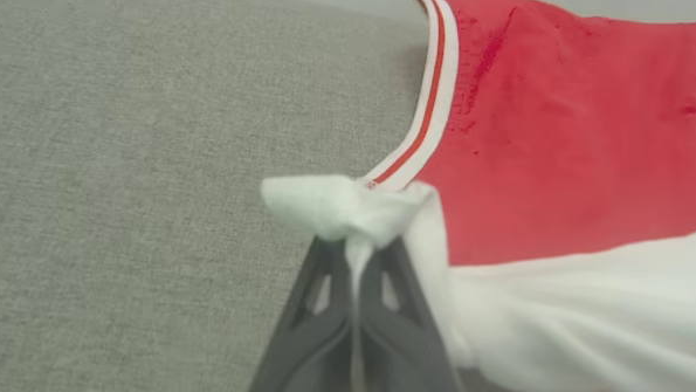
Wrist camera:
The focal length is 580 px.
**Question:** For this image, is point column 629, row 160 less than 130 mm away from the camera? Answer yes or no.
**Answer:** no

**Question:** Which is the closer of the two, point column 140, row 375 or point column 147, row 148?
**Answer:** Point column 140, row 375 is nearer.

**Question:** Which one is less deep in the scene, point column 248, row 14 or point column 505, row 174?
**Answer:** Point column 505, row 174 is closer to the camera.

